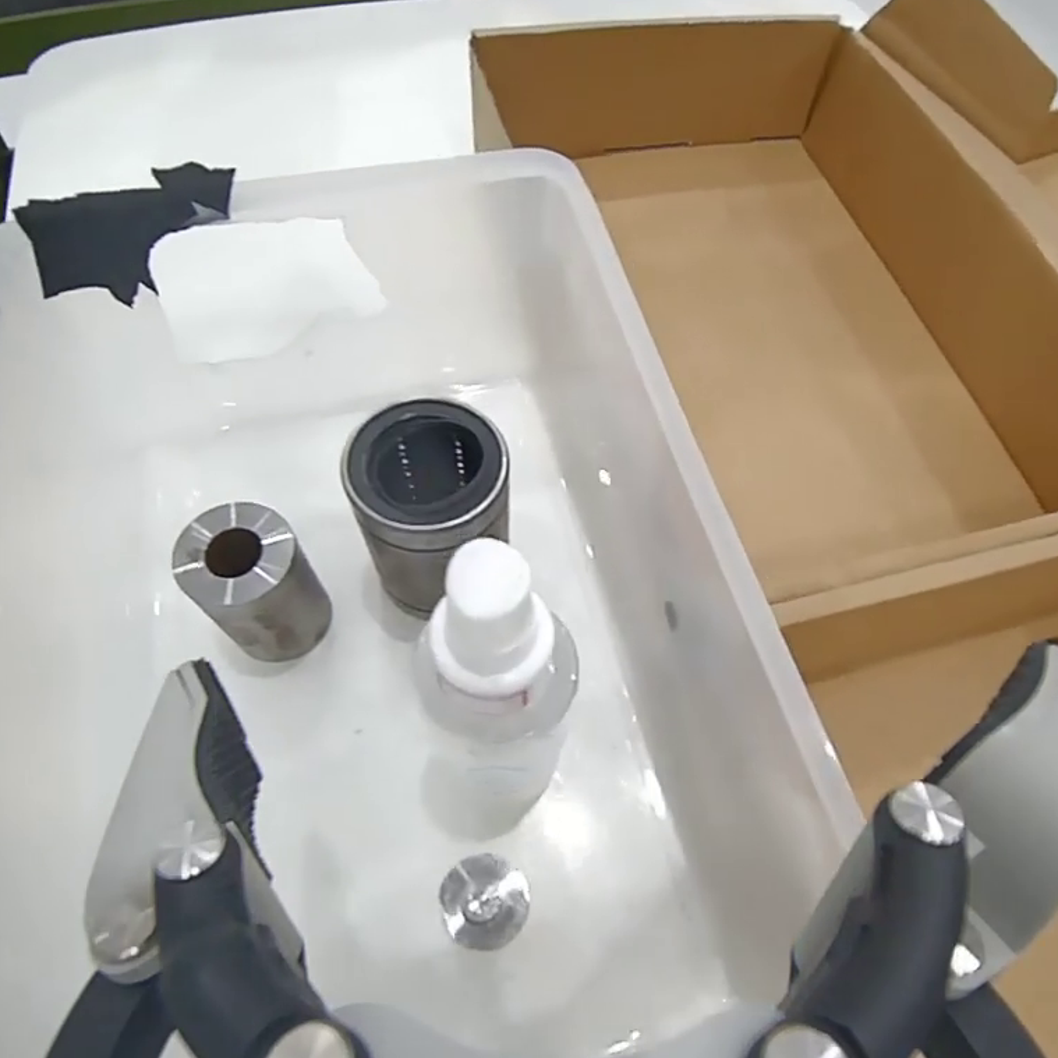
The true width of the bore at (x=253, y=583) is 3.6 centimetres.
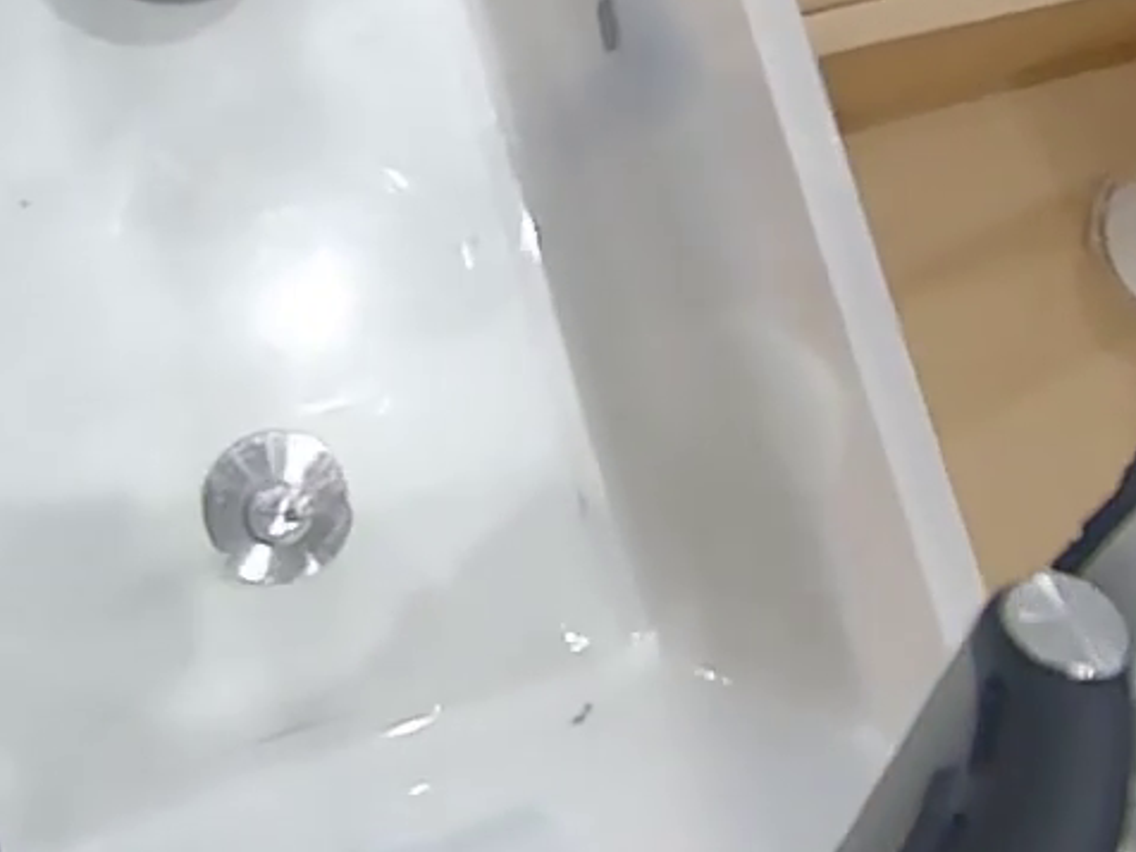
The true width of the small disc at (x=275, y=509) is 3.0 centimetres.
